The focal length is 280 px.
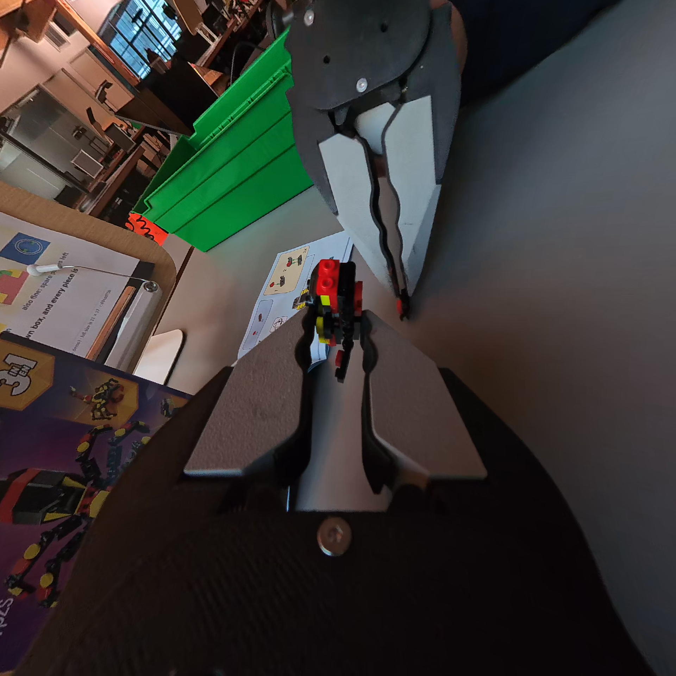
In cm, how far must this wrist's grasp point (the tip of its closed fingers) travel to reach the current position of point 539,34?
27.2

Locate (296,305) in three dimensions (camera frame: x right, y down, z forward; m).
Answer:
(-0.037, -0.029, 0.254)

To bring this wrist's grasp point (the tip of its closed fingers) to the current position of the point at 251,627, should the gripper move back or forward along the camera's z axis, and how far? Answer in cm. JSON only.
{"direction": "back", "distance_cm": 11.2}

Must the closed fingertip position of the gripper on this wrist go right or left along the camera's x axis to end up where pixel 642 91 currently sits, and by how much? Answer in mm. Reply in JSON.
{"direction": "right", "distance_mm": 182}

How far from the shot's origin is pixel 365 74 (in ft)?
0.470

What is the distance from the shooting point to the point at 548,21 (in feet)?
0.690

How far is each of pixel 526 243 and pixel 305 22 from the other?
16.6 centimetres

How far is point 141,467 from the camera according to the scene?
0.065 meters

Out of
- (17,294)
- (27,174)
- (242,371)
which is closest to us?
(242,371)

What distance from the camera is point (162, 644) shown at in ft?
0.127

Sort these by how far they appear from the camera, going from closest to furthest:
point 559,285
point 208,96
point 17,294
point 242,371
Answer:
point 242,371, point 559,285, point 17,294, point 208,96

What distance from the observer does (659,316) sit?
11.8 centimetres

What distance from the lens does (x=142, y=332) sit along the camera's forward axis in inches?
10.58

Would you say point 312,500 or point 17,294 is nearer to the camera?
point 312,500

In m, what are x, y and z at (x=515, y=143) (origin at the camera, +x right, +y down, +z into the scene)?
(0.129, -0.141, 0.206)

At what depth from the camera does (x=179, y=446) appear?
69mm

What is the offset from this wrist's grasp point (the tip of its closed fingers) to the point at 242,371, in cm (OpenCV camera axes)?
(-3.1, 2.6, -6.0)

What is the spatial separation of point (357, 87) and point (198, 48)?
3.992m

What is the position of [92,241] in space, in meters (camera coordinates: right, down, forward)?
(-0.255, -0.101, 0.294)

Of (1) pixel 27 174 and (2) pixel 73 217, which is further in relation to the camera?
(1) pixel 27 174

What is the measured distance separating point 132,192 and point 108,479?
85.32 inches

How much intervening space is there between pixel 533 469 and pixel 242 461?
0.066 m

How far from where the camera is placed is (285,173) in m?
0.341

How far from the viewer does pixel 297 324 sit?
117 mm

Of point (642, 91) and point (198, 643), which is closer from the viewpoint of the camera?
point (198, 643)

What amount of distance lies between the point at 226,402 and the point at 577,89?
0.980ft

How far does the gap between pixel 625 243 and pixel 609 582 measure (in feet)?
0.471
